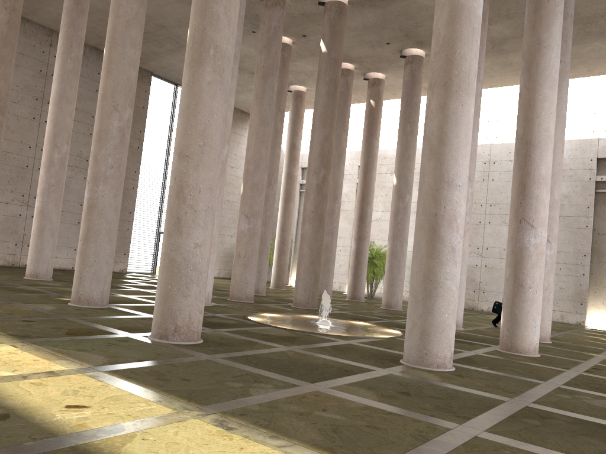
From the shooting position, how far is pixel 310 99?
2915 centimetres

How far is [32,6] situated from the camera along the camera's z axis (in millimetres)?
20951

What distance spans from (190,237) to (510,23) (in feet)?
50.1

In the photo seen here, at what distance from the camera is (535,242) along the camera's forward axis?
11.3 metres

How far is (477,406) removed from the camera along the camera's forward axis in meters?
6.18

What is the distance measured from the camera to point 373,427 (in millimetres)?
4928

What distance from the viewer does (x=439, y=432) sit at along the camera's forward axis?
4981 mm

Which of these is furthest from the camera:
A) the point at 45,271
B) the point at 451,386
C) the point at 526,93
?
the point at 45,271

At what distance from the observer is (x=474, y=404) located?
20.5 feet

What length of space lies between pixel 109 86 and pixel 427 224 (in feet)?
25.7

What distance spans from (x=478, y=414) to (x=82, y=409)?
4074 millimetres

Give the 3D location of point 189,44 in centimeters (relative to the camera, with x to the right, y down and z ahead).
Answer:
(-187, -301, 865)

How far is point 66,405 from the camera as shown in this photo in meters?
4.62

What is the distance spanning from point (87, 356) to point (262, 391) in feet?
7.92

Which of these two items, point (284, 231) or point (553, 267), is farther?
point (284, 231)

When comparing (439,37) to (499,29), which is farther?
(499,29)

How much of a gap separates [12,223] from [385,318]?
16175mm

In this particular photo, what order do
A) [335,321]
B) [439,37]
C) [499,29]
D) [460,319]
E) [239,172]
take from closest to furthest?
[439,37]
[335,321]
[460,319]
[499,29]
[239,172]

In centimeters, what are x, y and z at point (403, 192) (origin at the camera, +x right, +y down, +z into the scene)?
(398, -138, 2084)

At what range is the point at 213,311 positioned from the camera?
43.8ft

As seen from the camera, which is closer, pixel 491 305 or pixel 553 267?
pixel 553 267

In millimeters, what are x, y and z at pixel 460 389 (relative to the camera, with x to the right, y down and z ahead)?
(2114, 2177, 7033)

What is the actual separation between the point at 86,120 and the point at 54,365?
21.0m
